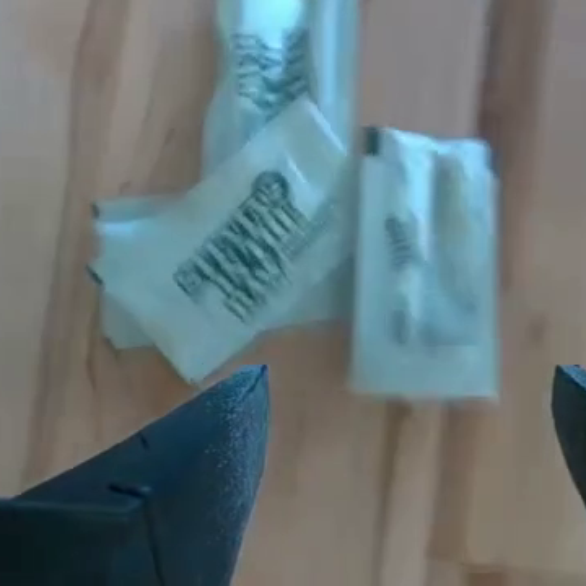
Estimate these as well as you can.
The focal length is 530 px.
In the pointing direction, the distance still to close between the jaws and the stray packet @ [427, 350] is 0.020 m.
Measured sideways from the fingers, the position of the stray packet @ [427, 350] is 0.005 m to the right.
